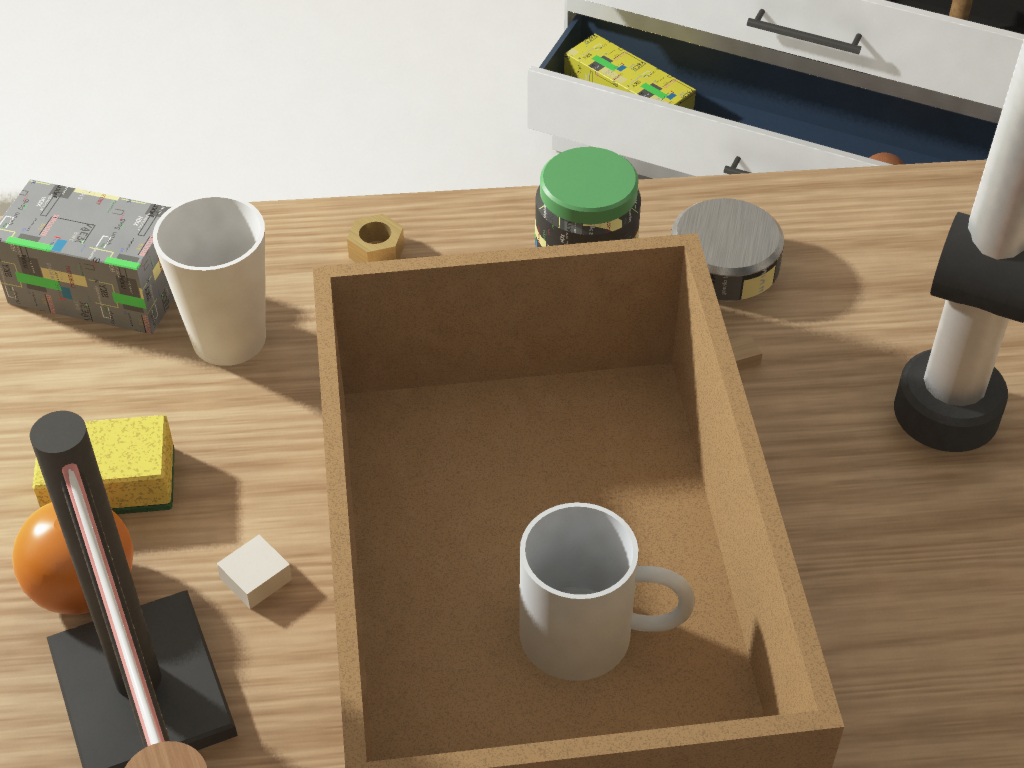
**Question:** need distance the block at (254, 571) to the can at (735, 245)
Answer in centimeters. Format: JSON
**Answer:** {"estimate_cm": 43.7}

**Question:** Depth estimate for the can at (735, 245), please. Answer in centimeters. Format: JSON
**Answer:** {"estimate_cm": 121.4}

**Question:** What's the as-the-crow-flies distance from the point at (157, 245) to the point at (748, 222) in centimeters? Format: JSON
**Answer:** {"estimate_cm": 44.0}

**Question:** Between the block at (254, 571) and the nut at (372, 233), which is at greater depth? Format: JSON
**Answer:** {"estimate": "nut"}

